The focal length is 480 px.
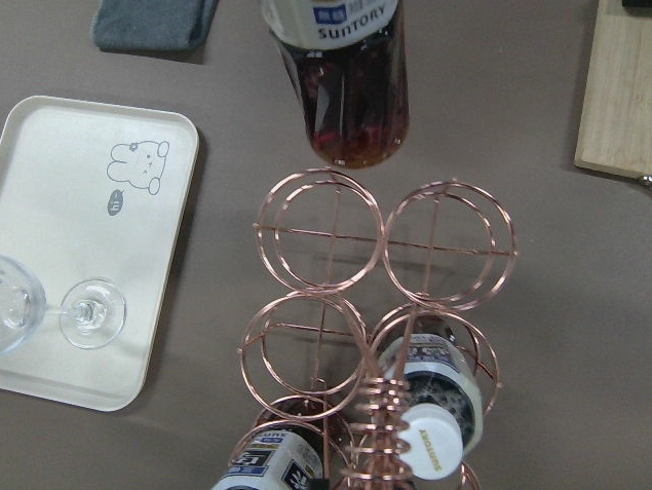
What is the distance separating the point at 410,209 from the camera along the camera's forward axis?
1.557ft

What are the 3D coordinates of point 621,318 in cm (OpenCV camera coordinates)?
(27.2, 6.8, 43.7)

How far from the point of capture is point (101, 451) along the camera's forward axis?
18.02 inches

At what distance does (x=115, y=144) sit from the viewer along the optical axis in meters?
0.52

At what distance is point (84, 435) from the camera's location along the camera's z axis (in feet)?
1.52

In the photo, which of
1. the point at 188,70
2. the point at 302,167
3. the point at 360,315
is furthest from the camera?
the point at 188,70

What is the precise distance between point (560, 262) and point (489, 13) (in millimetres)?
270

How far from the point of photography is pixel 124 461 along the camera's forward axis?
0.45 m

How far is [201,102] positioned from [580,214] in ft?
1.32

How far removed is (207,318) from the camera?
0.47m

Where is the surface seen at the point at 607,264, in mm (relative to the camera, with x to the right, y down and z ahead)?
(264, 18, 447)

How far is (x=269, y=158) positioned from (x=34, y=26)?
0.33 meters

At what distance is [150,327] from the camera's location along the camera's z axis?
0.47 m

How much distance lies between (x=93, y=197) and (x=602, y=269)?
51.4 centimetres

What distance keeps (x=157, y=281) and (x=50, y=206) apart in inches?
5.83

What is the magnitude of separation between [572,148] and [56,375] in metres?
0.56

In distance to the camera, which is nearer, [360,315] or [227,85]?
[360,315]

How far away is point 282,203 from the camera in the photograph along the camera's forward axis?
0.49 meters

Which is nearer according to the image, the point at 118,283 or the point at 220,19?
the point at 118,283

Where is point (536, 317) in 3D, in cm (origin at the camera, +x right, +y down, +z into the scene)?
(19.6, 6.8, 44.4)

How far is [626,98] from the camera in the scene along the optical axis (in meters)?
0.46

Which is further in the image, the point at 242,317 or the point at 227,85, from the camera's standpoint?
the point at 227,85

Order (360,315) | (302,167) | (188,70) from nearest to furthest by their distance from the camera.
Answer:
(360,315)
(302,167)
(188,70)
